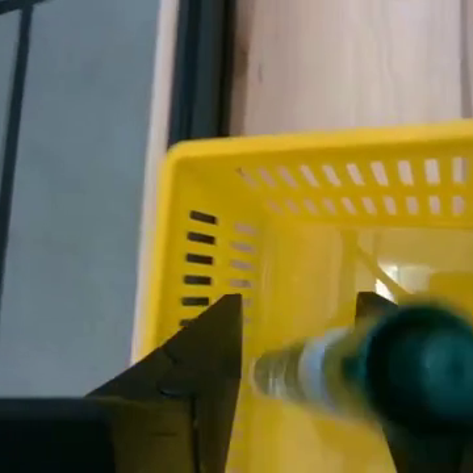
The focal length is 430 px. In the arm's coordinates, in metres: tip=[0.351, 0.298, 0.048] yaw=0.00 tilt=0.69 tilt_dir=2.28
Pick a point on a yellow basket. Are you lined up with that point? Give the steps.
Yellow basket: pixel (393, 145)
Where the gripper would land if lowered vertically: (361, 312)
Error right in the image ≈ 0.025 m
Error up in the image ≈ 0.042 m
Image right, in the arm's axes = (cos(yaw), sin(yaw)) = (cos(0.00), sin(0.00)) = (1.000, 0.000)
Image up, in the arm's axes = (-sin(yaw), cos(yaw)) = (0.000, 1.000)
Move = error right * image right + error up * image up = 0.025 * (1.000, 0.000) + 0.042 * (0.000, 1.000) = (0.025, 0.042) m
Goal = tip + move = (0.351, 0.298) + (0.025, 0.042) = (0.376, 0.340) m
Distance to move = sqrt(0.025^2 + 0.042^2) = 0.049 m
Lined up (within 0.02 m)? 0.049 >= 0.02, so no
